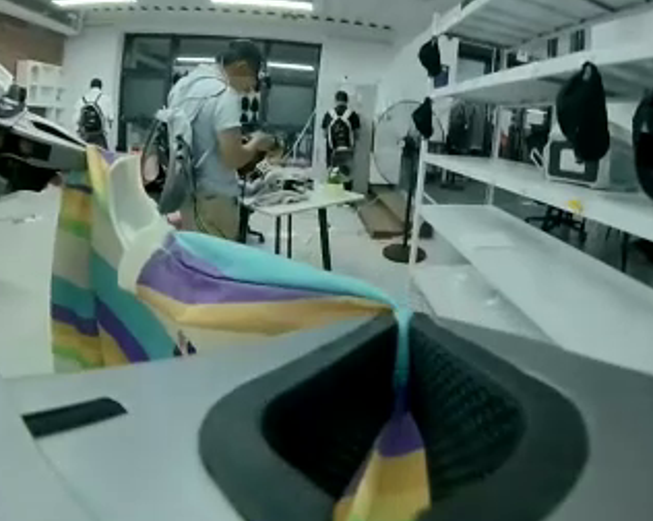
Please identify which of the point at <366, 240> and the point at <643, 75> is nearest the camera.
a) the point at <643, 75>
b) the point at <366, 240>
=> a) the point at <643, 75>
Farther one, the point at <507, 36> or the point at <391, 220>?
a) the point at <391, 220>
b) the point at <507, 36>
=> a) the point at <391, 220>
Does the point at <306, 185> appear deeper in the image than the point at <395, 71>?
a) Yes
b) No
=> b) No
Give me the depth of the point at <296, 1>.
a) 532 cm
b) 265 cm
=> b) 265 cm
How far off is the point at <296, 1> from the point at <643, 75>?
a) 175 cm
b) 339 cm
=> b) 339 cm
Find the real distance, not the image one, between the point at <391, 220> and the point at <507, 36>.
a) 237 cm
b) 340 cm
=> a) 237 cm
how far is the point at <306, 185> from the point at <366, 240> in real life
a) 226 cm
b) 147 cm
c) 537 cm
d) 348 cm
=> b) 147 cm
